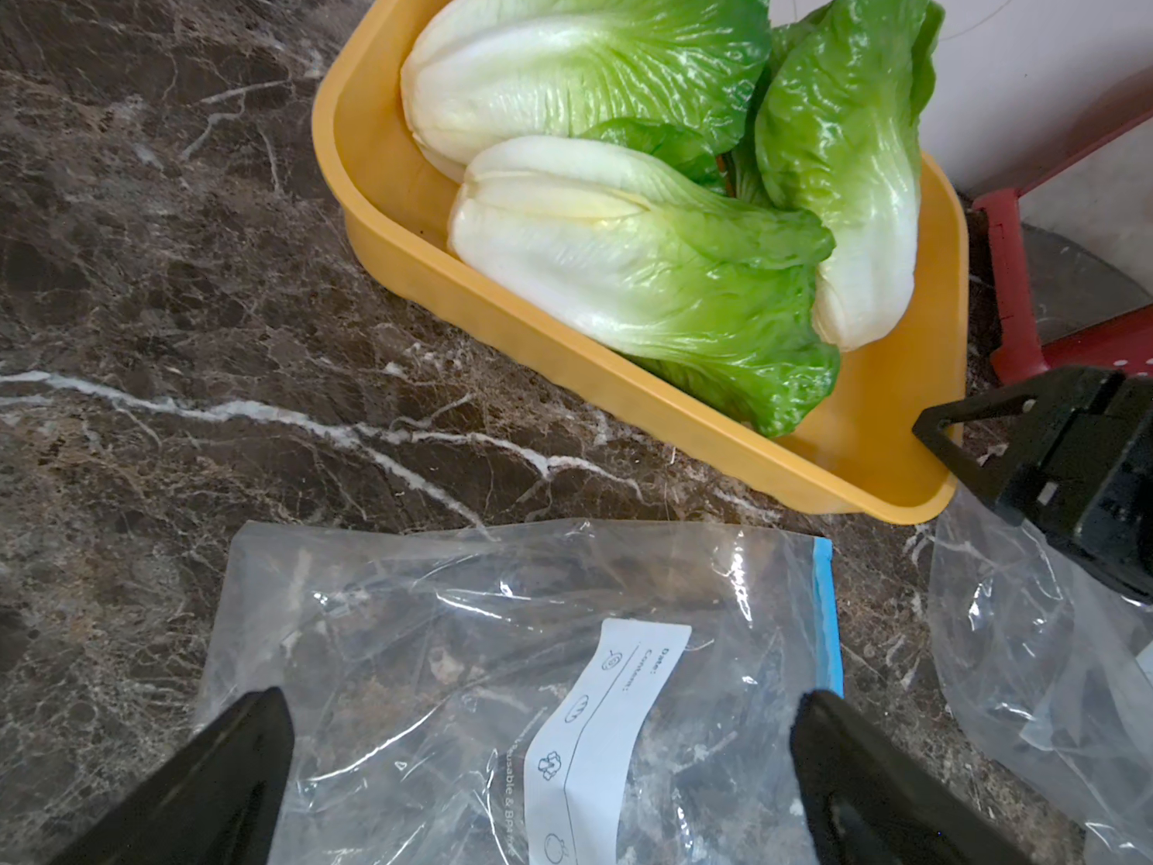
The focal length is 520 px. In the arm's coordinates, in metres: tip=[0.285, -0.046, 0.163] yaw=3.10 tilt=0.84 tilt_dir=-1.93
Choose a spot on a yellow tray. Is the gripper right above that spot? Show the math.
Yellow tray: at (813, 473)
Spot straight below the gripper: (421, 656)
Error right in the image ≈ 0.163 m
Error up in the image ≈ 0.074 m
Image right, in the arm's axes = (cos(yaw), sin(yaw)) = (cos(3.10), sin(3.10)) = (-0.999, 0.042)
Image up, in the arm's axes = (-sin(yaw), cos(yaw)) = (-0.042, -0.999)
Move = error right * image right + error up * image up = 0.163 * (-0.999, 0.042) + 0.074 * (-0.042, -0.999) = (-0.166, -0.067) m
New position = tip + move = (0.285, -0.046) + (-0.166, -0.067) = (0.119, -0.113) m
Distance to move = sqrt((-0.166)^2 + (-0.067)^2) = 0.179 m
Lined up (within 0.02 m)? 0.179 >= 0.02, so no
